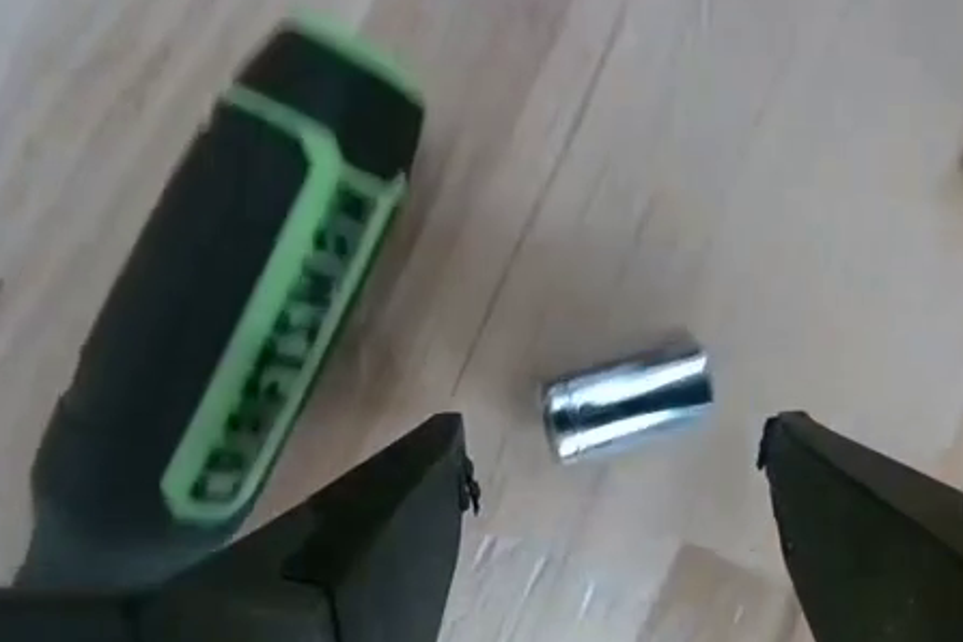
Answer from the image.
How wide should I open the fingers to get around the small silver socket?
A) 0.029 m B) 0.014 m
B
The green-and-black screwdriver — depth?
A) 0.091 m B) 0.045 m
A
How far back from the lens is the small silver socket?
A) 0.027 m B) 0.058 m C) 0.121 m
C
how big is the small silver socket lengthwise
A) 0.018 m B) 0.011 m C) 0.006 m D) 0.031 m
D
